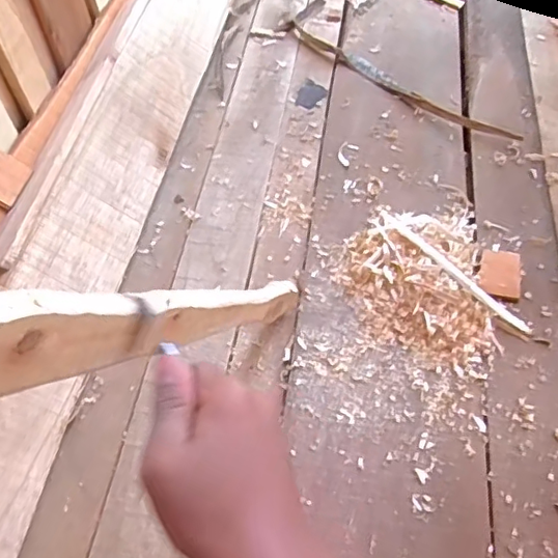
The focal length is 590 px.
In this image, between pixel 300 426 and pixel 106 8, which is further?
pixel 106 8

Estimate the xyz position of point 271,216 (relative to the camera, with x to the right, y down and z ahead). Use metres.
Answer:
(-0.010, -0.081, 0.758)

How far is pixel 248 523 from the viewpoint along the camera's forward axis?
0.940 feet

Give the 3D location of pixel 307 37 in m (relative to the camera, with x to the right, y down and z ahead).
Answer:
(0.048, -0.402, 0.983)

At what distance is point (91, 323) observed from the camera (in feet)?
0.953

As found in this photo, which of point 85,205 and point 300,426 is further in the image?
point 85,205

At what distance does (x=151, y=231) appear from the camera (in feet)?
2.466

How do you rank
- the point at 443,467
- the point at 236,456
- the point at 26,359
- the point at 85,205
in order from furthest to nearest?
the point at 85,205
the point at 443,467
the point at 236,456
the point at 26,359

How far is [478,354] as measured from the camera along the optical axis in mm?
618

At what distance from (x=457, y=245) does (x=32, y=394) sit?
490 millimetres

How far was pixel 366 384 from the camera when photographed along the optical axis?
608mm

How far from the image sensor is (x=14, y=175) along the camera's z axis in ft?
2.207

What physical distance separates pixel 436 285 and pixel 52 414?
0.419m

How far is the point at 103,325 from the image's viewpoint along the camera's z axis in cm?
30.2

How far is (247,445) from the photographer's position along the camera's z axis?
309 mm

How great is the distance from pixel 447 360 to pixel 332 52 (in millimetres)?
572

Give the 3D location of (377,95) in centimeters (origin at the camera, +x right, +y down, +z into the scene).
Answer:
(14.6, -27.3, 87.9)

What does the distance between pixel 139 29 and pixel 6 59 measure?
234 millimetres

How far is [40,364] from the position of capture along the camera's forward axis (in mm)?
269

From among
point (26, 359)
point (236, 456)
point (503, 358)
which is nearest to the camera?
point (26, 359)

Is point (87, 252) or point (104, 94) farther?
point (104, 94)

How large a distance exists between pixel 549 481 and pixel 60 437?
46.5 cm

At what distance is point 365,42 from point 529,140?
32.0 centimetres
